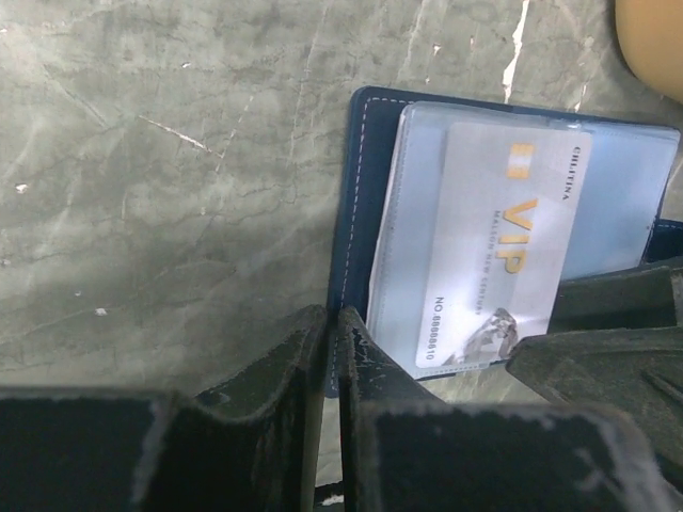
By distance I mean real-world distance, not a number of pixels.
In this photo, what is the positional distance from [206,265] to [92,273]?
29 millimetres

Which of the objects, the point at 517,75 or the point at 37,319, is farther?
the point at 517,75

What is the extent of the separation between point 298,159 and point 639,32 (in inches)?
4.85

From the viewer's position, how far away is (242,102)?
0.396ft

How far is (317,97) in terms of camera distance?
128 mm

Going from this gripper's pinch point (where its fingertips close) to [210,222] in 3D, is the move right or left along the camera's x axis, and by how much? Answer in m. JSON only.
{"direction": "left", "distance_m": 0.033}

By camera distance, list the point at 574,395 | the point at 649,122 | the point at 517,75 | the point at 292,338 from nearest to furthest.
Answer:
the point at 292,338, the point at 574,395, the point at 517,75, the point at 649,122

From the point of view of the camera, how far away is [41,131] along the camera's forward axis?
0.344 ft

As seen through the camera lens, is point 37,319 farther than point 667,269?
No

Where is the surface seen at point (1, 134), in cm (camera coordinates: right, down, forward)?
(-7.5, -2.7, 10.2)

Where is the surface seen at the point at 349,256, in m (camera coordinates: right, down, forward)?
(0.003, 0.000, 0.144)

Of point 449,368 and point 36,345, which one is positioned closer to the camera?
point 36,345

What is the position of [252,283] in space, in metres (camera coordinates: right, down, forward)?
(-0.027, 0.008, 0.139)

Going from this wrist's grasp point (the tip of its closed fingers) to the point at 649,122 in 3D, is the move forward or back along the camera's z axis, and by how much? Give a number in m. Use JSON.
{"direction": "forward", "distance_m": 0.040}

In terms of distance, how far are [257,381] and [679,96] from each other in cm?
18.3

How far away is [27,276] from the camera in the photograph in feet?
0.371

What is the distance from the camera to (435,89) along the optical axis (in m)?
0.143

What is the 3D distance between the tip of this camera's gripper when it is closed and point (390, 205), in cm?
4.0

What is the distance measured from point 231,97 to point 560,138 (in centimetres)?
10.5

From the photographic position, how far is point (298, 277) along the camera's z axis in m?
0.144

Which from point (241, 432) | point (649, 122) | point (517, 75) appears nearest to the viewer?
point (241, 432)

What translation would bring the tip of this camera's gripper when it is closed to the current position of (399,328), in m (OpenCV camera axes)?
(0.023, 0.006, 0.005)

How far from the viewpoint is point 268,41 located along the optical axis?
0.118 meters

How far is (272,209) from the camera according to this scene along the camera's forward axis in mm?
134

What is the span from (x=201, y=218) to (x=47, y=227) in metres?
0.036

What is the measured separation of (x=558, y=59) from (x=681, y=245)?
0.110 m

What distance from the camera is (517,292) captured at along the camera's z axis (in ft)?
0.544
